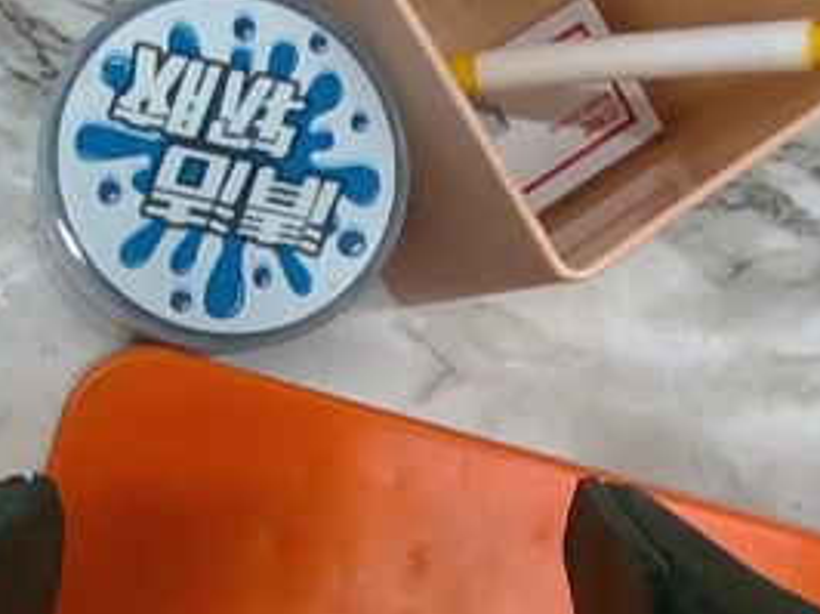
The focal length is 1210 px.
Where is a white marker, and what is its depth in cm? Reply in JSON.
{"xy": [651, 60], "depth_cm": 24.2}
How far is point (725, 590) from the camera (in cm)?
10.4
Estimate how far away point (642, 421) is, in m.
0.306
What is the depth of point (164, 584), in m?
0.201
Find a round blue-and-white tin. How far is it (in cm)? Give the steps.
Location: (226, 161)
Edges: (41, 165), (408, 165)
Apparent span = 408 - 41 = 367 px
True span ~ 6.4 cm
Distance from the camera = focal length * true span / apparent span = 1210 * 6.4 / 367 = 21.1 cm
